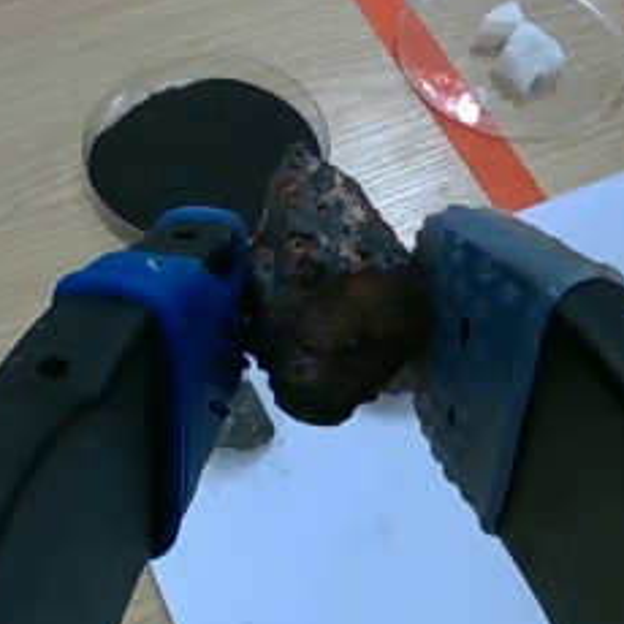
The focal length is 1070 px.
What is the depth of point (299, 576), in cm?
30.8
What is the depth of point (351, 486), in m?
0.324
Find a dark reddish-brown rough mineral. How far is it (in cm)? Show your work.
Location: (316, 280)
Opposite edges: (253, 316), (401, 242)
Span in pixels = √((401 − 253)² + (316 − 242)²) = 165 px
Real span ≈ 2.3 cm
Depth = focal length × real span / span in pixels = 1070 × 2.3 / 165 = 14.9 cm
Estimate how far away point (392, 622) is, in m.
0.302
